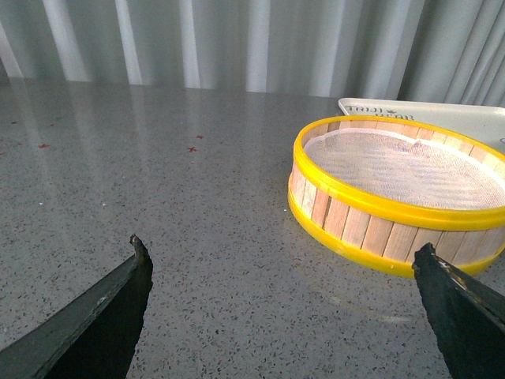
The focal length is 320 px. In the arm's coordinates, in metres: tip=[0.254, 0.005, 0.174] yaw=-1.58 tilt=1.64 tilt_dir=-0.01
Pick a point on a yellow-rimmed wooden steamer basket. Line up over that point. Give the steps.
Yellow-rimmed wooden steamer basket: at (377, 230)
Spot straight below the gripper: below the image
Offset right in the image ≈ 0.094 m
Offset up in the image ≈ 0.132 m
Image right, in the arm's axes = (cos(yaw), sin(yaw)) = (cos(-1.58), sin(-1.58)) = (-0.009, -1.000)
Image up, in the arm's axes = (-sin(yaw), cos(yaw)) = (1.000, -0.009)
Move = offset right × image right + offset up × image up = 0.094 × (-0.009, -1.000) + 0.132 × (1.000, -0.009) = (0.131, -0.095) m
New position = tip + move = (0.254, 0.005) + (0.131, -0.095) = (0.385, -0.090) m
Length of the move = √(0.131² + (-0.095)²) = 0.162 m
Lined up already (within 0.02 m)? 0.162 ≥ 0.02, so no
